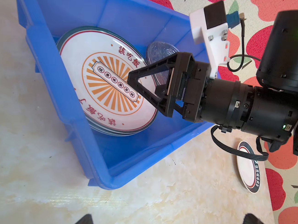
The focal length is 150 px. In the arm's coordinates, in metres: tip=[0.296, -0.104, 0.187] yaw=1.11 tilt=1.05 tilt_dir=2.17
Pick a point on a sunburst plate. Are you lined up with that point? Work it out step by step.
Sunburst plate: pixel (105, 93)
Spot straight below the gripper: (86, 211)
Gap right in the picture ≈ -0.010 m (measured parallel to the ground, though from here the point appears right of the landing spot)
Gap up in the picture ≈ 0.168 m
Picture right, in the arm's axes = (cos(yaw), sin(yaw)) = (cos(1.11), sin(1.11)) = (0.445, 0.896)
Picture up, in the arm's axes = (-sin(yaw), cos(yaw)) = (-0.896, 0.445)
Move = gap right · picture right + gap up · picture up = -0.010 · (0.445, 0.896) + 0.168 · (-0.896, 0.445) = (-0.155, 0.066) m
Goal = tip + move = (0.296, -0.104) + (-0.155, 0.066) = (0.141, -0.038) m
Distance to move = √((-0.155)² + 0.066²) = 0.168 m
Lined up (within 0.02 m)? 0.168 ≥ 0.02, so no
